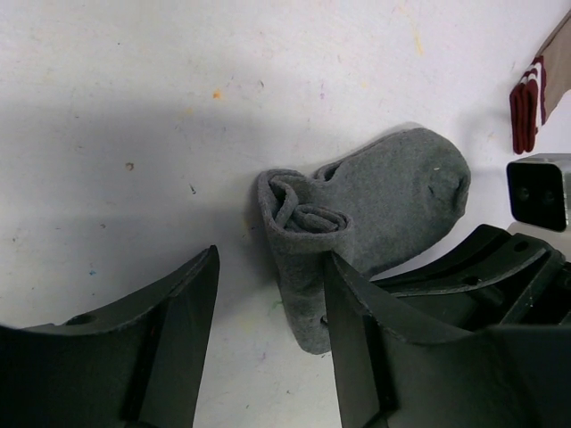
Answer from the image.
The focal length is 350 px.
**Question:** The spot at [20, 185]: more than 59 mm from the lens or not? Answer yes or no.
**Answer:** Yes

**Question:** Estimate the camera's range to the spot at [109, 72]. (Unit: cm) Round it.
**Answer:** 11 cm

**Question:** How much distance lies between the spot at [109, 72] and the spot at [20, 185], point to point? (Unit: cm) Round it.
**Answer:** 4 cm

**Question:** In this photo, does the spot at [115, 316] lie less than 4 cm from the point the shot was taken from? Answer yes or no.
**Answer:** No

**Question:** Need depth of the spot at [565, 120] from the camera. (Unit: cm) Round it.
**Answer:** 43 cm

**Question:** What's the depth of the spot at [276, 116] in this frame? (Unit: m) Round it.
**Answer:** 0.16 m

